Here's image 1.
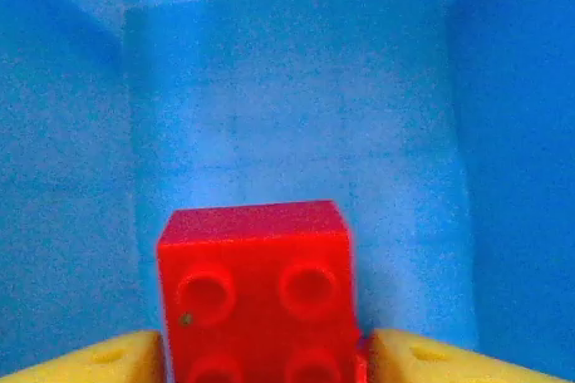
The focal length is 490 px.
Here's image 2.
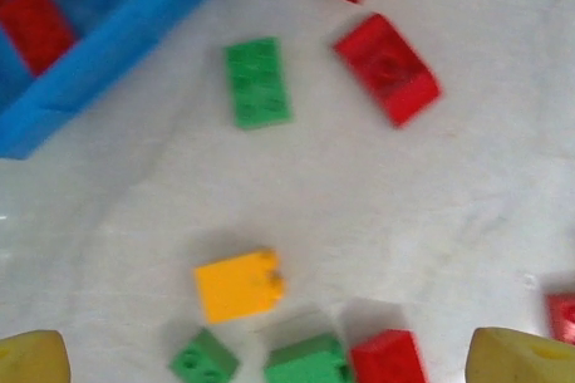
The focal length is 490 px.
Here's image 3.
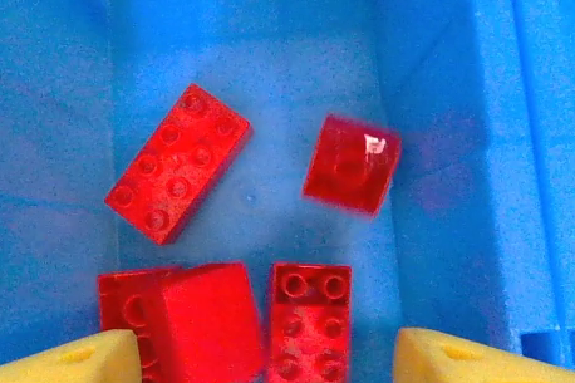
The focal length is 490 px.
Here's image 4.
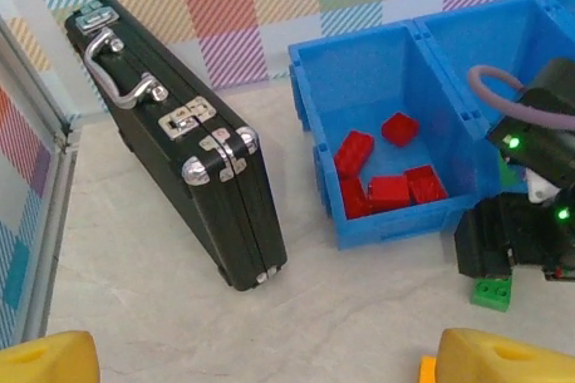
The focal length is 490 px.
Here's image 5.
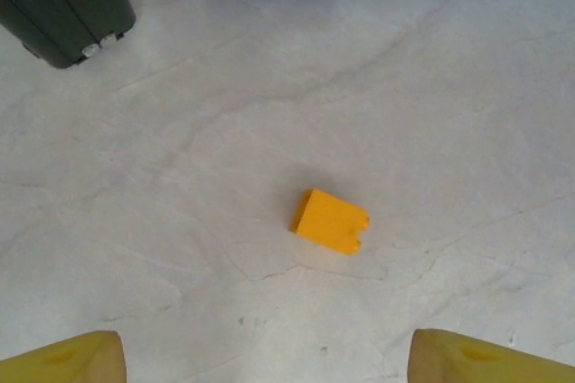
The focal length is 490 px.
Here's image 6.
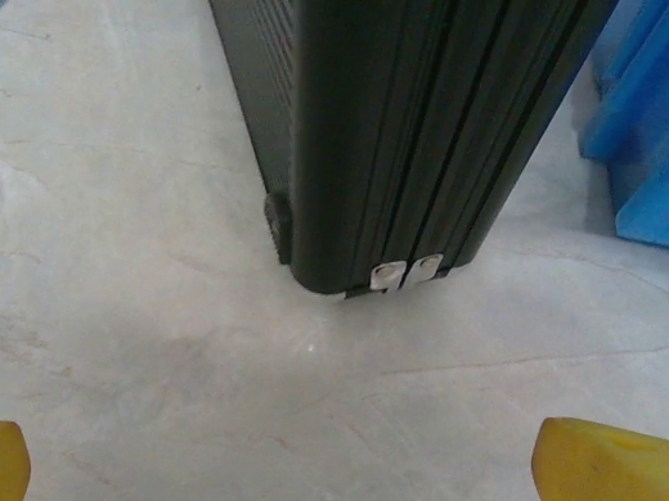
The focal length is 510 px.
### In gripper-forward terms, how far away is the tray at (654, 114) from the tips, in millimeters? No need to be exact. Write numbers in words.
one hundred fourteen millimetres

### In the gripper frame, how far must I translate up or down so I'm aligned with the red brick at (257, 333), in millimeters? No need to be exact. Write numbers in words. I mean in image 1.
eight millimetres up

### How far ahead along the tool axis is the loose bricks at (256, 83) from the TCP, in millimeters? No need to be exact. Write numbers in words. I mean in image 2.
two hundred eight millimetres

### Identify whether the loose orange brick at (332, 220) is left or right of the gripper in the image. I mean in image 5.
right

